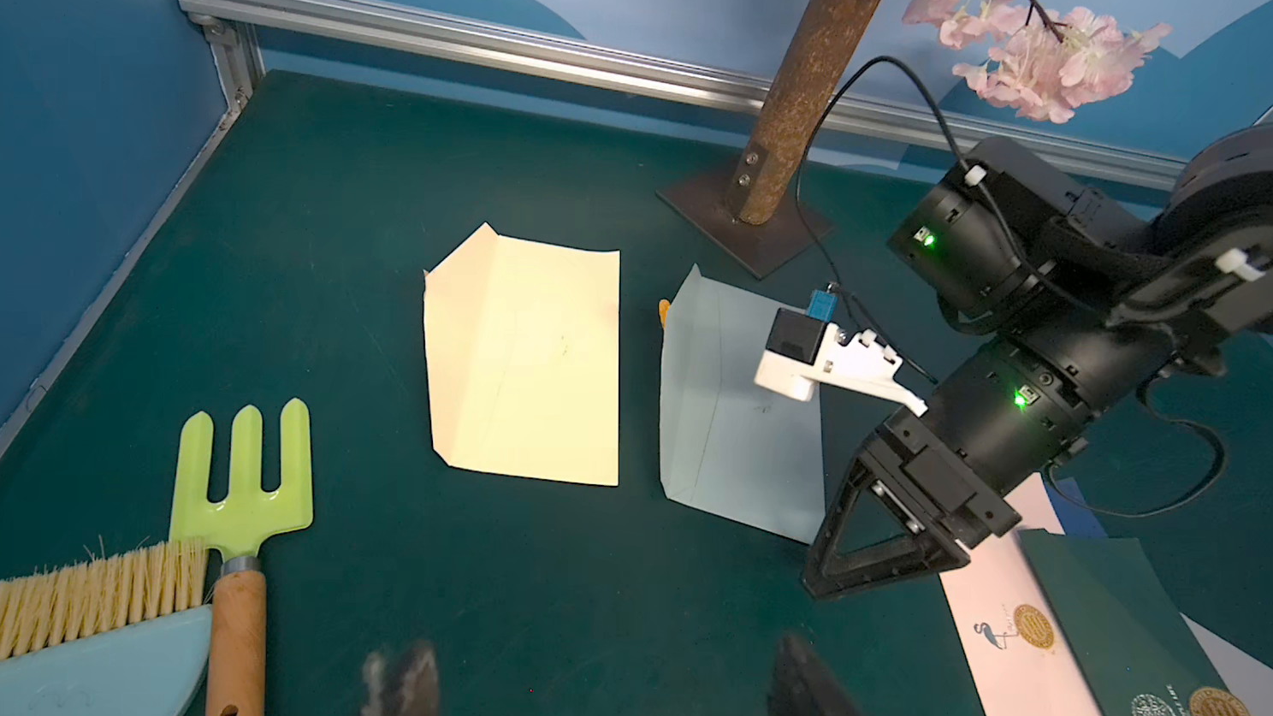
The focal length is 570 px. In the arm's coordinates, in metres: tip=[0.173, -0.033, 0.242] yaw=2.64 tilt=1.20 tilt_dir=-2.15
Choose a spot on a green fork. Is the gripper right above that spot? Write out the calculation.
Green fork: pixel (244, 474)
Spot straight below the gripper: below the image
Offset right in the image ≈ -0.167 m
Offset up in the image ≈ 0.136 m
Image right, in the arm's axes = (cos(yaw), sin(yaw)) = (cos(2.64), sin(2.64)) = (-0.877, 0.481)
Image up, in the arm's axes = (-sin(yaw), cos(yaw)) = (-0.481, -0.877)
Move = offset right · image right + offset up · image up = -0.167 · (-0.877, 0.481) + 0.136 · (-0.481, -0.877) = (0.081, -0.200) m
Goal = tip + move = (0.173, -0.033) + (0.081, -0.200) = (0.254, -0.233) m
Distance to move = √(0.081² + (-0.200)²) = 0.216 m
Lined up (within 0.02 m)? 0.216 ≥ 0.02, so no
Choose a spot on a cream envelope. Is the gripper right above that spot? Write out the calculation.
Cream envelope: pixel (524, 368)
Spot straight below the gripper: below the image
Offset right in the image ≈ -0.013 m
Offset up in the image ≈ 0.228 m
Image right, in the arm's axes = (cos(yaw), sin(yaw)) = (cos(2.64), sin(2.64)) = (-0.877, 0.481)
Image up, in the arm's axes = (-sin(yaw), cos(yaw)) = (-0.481, -0.877)
Move = offset right · image right + offset up · image up = -0.013 · (-0.877, 0.481) + 0.228 · (-0.481, -0.877) = (-0.098, -0.206) m
Goal = tip + move = (0.173, -0.033) + (-0.098, -0.206) = (0.075, -0.239) m
Distance to move = √((-0.098)² + (-0.206)²) = 0.228 m
Lined up (within 0.02 m)? 0.228 ≥ 0.02, so no
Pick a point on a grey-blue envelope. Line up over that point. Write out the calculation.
Grey-blue envelope: pixel (737, 421)
Spot straight below the gripper: below the image
Offset right in the image ≈ 0.145 m
Offset up in the image ≈ 0.204 m
Image right, in the arm's axes = (cos(yaw), sin(yaw)) = (cos(2.64), sin(2.64)) = (-0.877, 0.481)
Image up, in the arm's axes = (-sin(yaw), cos(yaw)) = (-0.481, -0.877)
Move = offset right · image right + offset up · image up = 0.145 · (-0.877, 0.481) + 0.204 · (-0.481, -0.877) = (-0.225, -0.109) m
Goal = tip + move = (0.173, -0.033) + (-0.225, -0.109) = (-0.052, -0.142) m
Distance to move = √((-0.225)² + (-0.109)²) = 0.250 m
Already lined up (within 0.02 m)? 0.250 ≥ 0.02, so no
